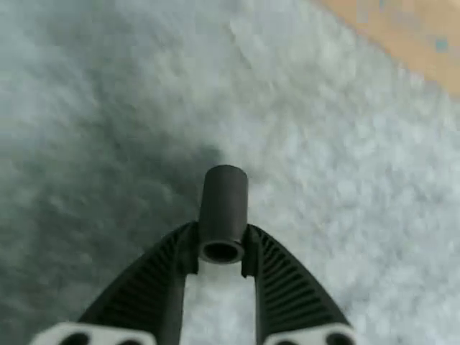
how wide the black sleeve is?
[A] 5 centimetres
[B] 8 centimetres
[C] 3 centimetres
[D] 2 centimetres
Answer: D
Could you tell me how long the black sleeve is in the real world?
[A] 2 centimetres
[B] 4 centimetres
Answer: B
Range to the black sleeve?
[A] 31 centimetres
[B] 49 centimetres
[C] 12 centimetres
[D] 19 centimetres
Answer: C
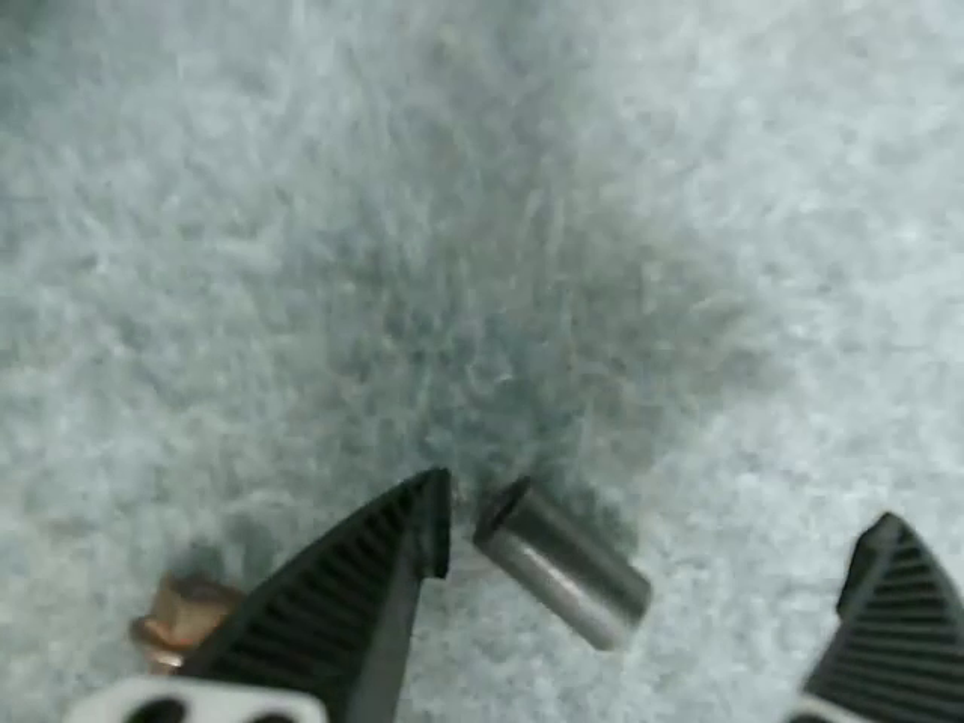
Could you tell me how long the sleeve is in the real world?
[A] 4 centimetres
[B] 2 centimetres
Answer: A
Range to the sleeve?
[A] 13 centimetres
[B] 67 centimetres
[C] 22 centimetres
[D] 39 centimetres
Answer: A
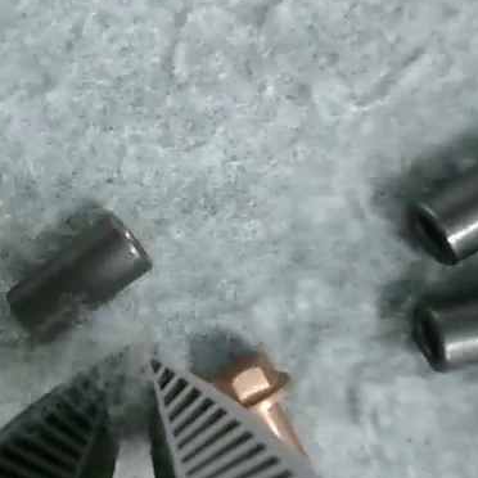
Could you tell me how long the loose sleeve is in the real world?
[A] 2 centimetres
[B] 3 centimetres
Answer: B
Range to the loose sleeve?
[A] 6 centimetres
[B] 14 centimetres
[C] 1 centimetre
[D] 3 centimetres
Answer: B
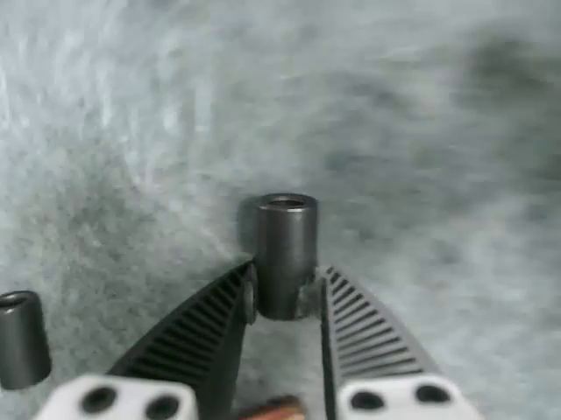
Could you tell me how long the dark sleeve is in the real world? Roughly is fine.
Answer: 4 centimetres
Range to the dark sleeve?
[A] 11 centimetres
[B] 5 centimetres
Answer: A
